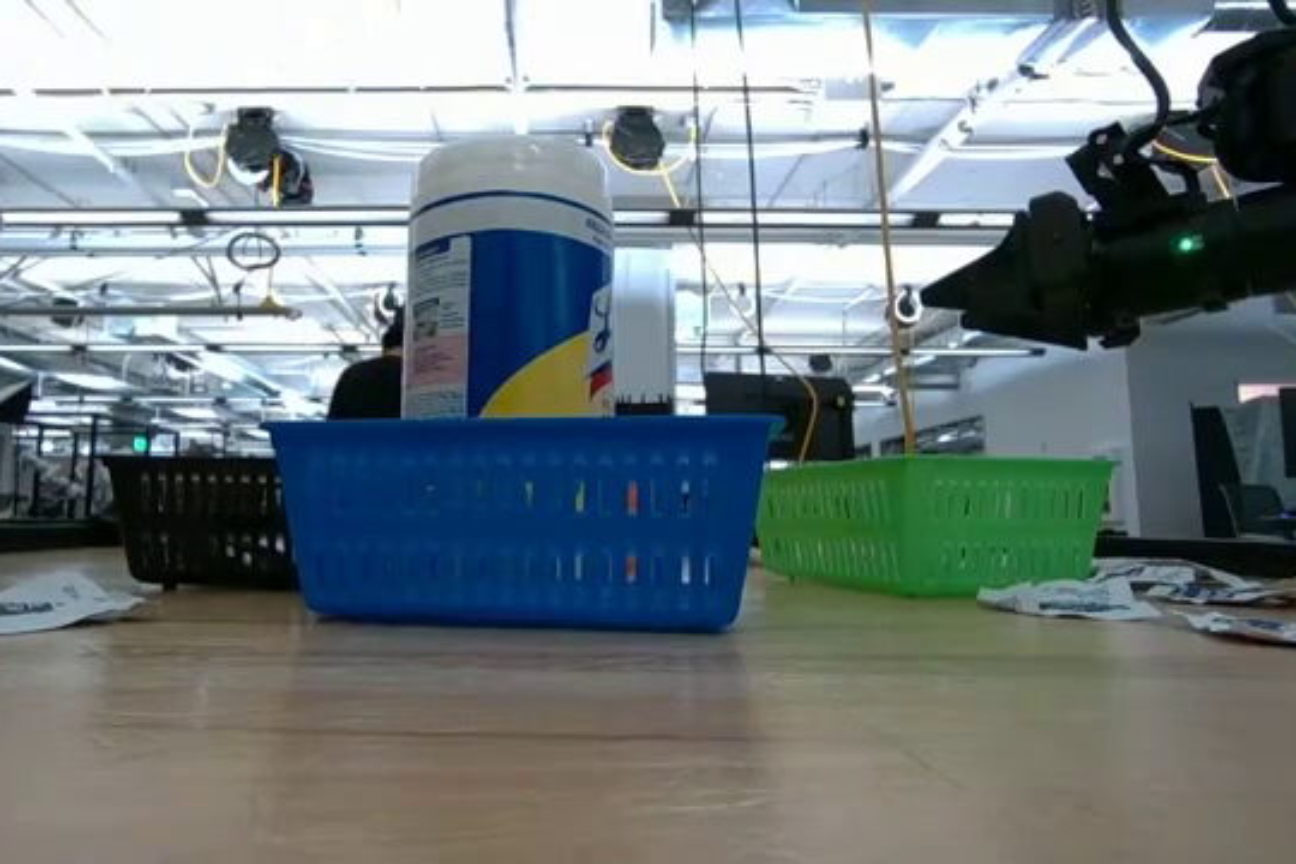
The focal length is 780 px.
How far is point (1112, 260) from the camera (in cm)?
45.6
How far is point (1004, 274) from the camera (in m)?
0.474
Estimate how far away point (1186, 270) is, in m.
0.434
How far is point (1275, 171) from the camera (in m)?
0.426
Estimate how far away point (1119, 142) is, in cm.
44.5
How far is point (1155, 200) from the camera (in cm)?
44.5
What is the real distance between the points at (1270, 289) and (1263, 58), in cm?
12.1
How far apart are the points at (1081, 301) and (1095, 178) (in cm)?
8.7
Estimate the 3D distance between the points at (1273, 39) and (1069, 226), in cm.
14.3
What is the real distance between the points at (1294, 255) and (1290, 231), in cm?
1.3
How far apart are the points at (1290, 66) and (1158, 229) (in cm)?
9.3
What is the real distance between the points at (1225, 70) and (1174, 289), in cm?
12.1
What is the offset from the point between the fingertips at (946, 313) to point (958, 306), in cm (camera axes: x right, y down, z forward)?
-1.8, 0.3, -5.1
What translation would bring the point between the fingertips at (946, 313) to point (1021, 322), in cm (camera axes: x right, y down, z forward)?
5.4, 0.6, 0.4
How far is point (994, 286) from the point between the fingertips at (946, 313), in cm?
6.8
